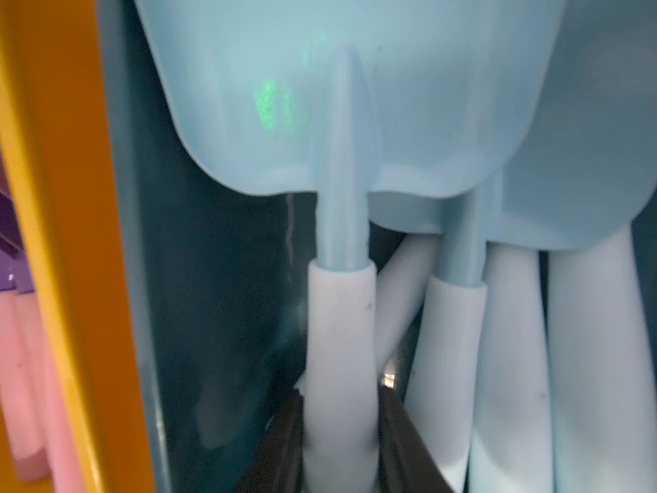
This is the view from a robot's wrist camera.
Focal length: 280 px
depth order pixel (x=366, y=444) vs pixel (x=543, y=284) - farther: pixel (x=543, y=284)
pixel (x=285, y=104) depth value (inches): 2.7
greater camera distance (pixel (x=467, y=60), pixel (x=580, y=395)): pixel (x=580, y=395)
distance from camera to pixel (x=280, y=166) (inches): 2.9
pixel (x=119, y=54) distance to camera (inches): 2.3
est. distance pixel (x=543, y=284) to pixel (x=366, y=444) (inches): 3.0
